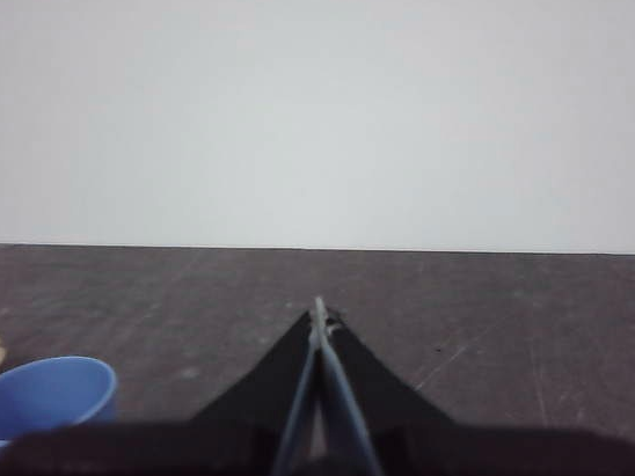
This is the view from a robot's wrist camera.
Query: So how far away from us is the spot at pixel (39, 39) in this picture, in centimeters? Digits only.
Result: 73.2
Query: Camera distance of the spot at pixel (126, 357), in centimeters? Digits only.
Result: 54.0
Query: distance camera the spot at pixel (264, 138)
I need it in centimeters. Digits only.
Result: 75.9
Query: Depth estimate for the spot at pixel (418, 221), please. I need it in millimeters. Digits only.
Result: 784
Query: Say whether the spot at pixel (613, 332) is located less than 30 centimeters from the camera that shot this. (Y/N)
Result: N
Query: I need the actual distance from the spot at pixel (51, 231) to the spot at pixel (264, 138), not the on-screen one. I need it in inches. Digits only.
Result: 14.9
